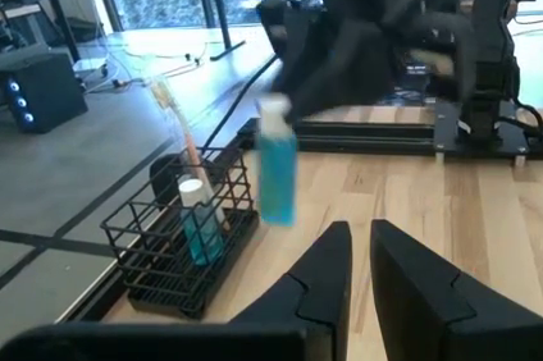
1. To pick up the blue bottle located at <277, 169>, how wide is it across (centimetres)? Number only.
2.4
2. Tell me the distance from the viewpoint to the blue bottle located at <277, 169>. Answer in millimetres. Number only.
281
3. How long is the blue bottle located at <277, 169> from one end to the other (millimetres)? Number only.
93
